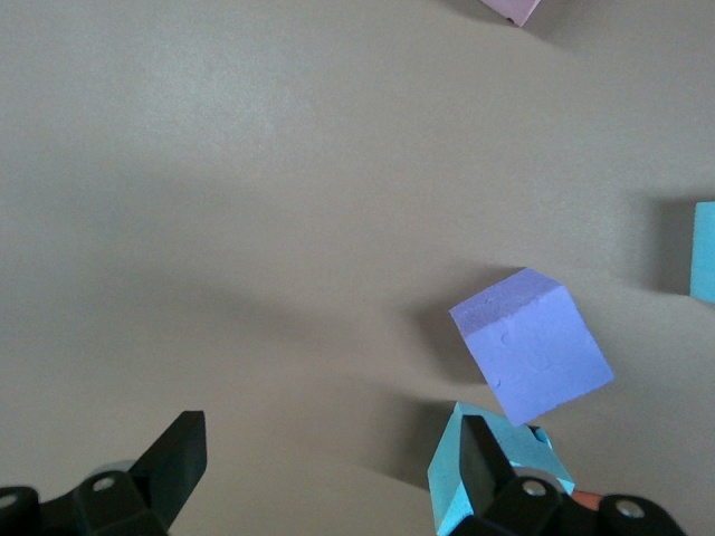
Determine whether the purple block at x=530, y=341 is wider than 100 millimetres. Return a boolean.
false
